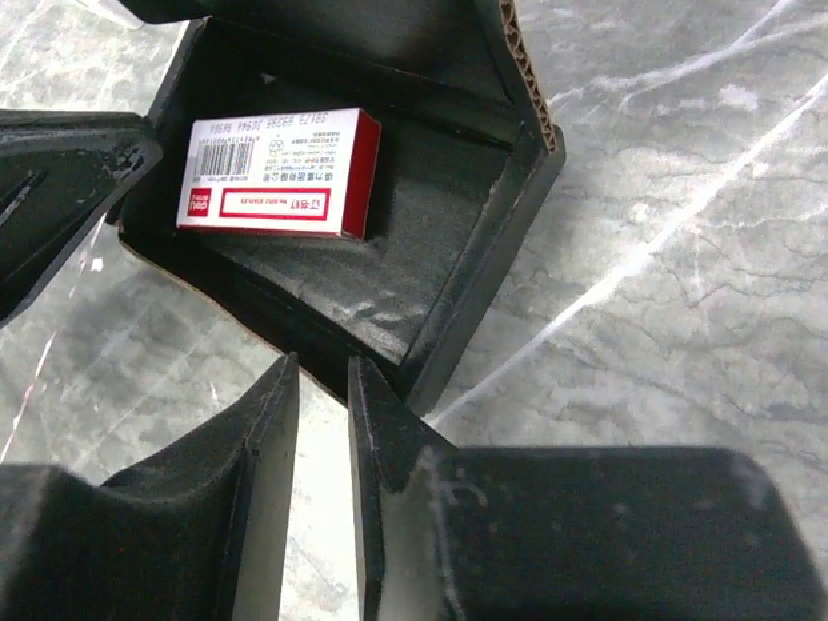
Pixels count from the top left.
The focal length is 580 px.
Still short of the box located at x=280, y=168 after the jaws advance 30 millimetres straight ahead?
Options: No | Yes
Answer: Yes
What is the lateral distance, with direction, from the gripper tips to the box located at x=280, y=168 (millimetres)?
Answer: left 15 millimetres
